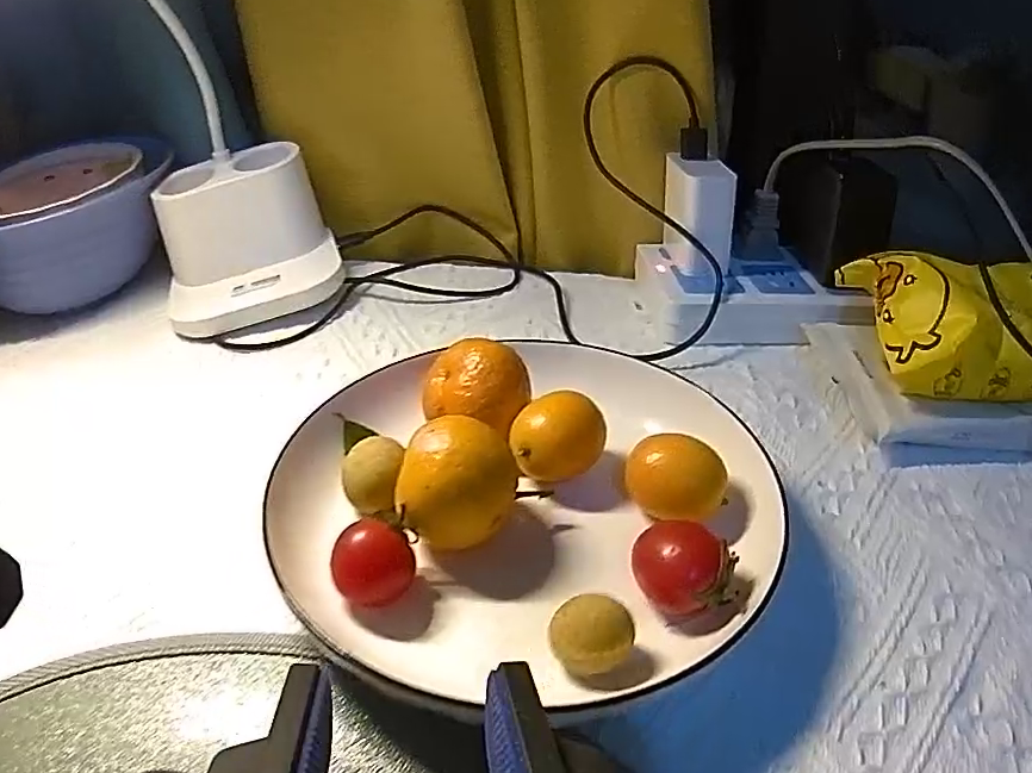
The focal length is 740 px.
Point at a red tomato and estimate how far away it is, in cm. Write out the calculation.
Pixel: (373, 565)
Edges: (341, 594), (403, 532)
Apparent size = sqrt((403 - 341)**2 + (594 - 532)**2) = 88 px
Real size ~ 2.7 cm
Distance = focal length * real size / apparent size = 740 * 2.7 / 88 = 22.7 cm
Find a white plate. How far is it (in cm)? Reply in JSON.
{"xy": [479, 608], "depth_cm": 23.5}
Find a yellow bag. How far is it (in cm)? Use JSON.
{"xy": [943, 338], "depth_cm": 25.2}
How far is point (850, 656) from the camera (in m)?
0.208
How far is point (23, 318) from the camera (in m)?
0.426
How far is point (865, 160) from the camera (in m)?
0.288
